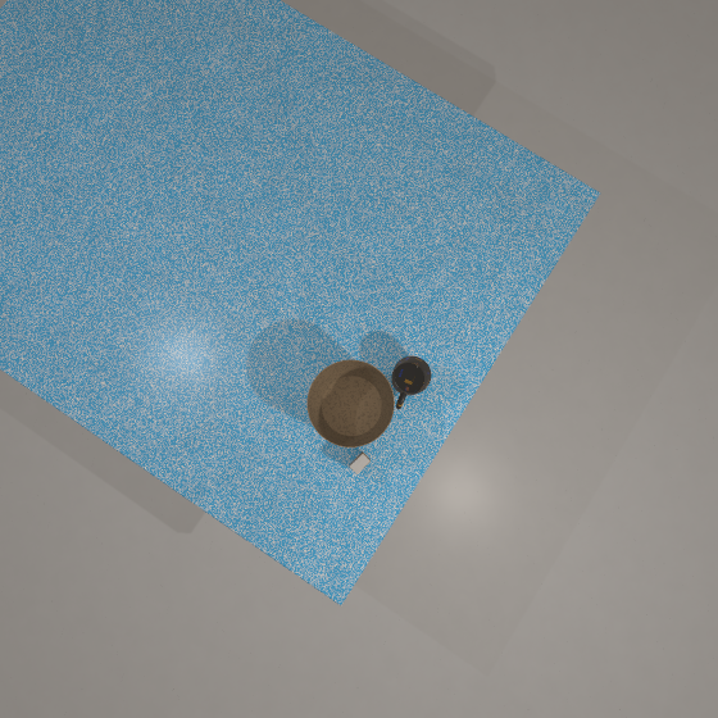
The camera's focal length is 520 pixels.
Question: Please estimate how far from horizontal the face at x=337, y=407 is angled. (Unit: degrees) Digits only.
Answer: 0

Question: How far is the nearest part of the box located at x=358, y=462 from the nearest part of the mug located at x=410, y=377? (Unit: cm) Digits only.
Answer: 10.3

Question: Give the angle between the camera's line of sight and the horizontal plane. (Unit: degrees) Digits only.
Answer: 83

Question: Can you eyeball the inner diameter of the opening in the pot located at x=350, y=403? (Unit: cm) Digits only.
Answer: 15.0

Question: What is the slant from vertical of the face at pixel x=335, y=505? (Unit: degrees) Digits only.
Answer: 90

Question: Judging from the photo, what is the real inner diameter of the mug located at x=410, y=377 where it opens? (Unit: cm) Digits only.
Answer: 6.6

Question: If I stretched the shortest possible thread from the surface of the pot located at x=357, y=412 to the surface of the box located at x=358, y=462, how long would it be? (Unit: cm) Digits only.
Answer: 1.7

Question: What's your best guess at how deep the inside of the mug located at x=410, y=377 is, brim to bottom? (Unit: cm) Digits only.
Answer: 7.3

